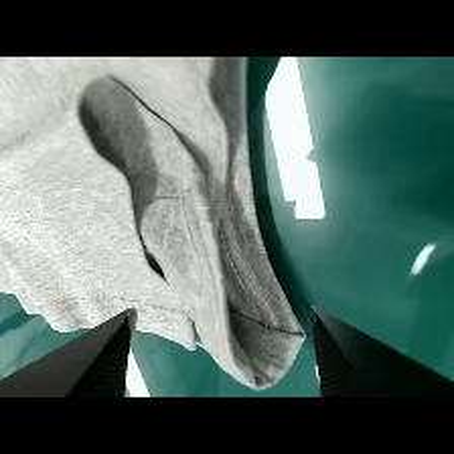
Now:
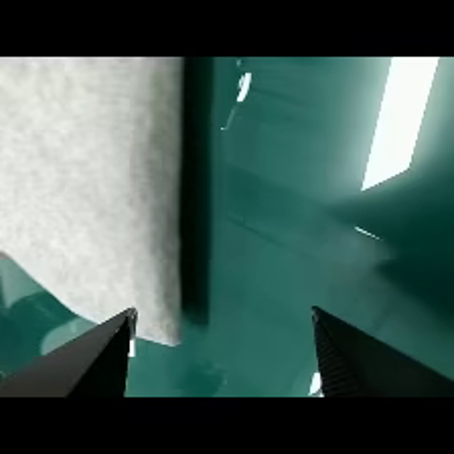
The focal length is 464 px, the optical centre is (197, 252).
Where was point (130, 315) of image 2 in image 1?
on the gripper
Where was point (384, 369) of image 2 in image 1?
on the gripper
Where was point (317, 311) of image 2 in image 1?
on the gripper
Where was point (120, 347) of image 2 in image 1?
on the gripper
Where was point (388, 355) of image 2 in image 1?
on the gripper
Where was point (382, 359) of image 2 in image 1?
on the gripper
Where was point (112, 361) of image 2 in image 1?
on the gripper
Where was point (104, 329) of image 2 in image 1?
on the gripper
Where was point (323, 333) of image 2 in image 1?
on the gripper
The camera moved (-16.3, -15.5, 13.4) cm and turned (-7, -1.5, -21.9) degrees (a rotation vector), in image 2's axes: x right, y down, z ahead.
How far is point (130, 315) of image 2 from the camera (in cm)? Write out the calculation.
In image 1: it moves with the camera, so can't triangulate
Estimated depth ≈ 16.5 cm
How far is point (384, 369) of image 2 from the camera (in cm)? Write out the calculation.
In image 1: it moves with the camera, so can't triangulate
Estimated depth ≈ 11.4 cm
